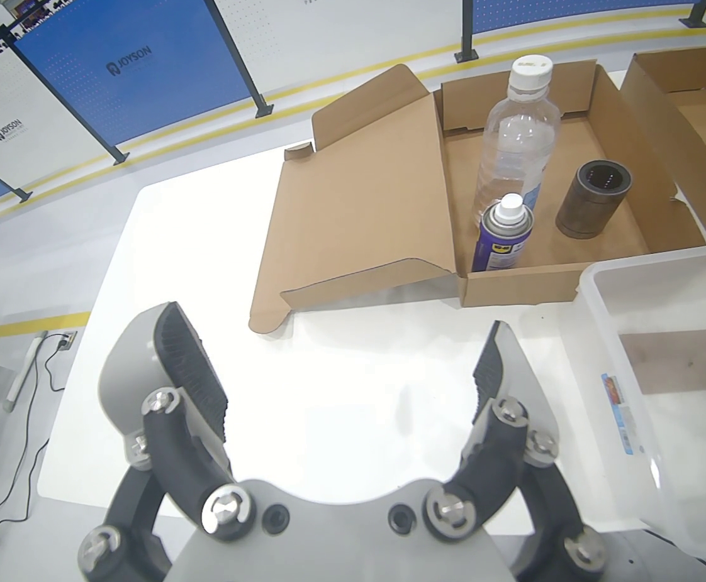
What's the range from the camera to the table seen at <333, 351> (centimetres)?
35.7 cm
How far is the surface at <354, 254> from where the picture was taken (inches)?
14.5 in
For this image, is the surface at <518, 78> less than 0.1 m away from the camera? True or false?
false
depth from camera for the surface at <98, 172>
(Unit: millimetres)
2637 mm
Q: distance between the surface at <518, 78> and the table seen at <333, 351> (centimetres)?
30.6 cm
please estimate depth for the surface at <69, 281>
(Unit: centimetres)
187.6 cm
